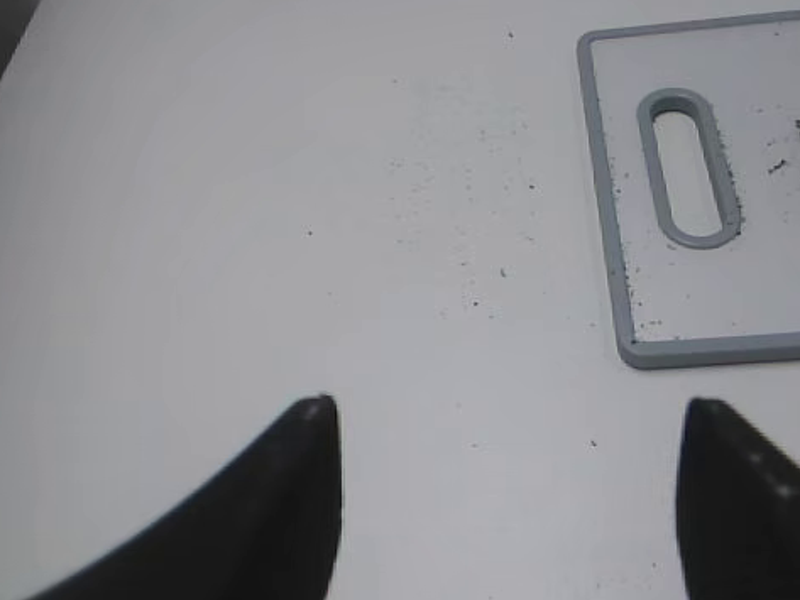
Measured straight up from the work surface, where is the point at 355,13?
0 millimeters.
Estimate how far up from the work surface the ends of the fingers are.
219 millimeters.
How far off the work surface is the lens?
334 millimeters.
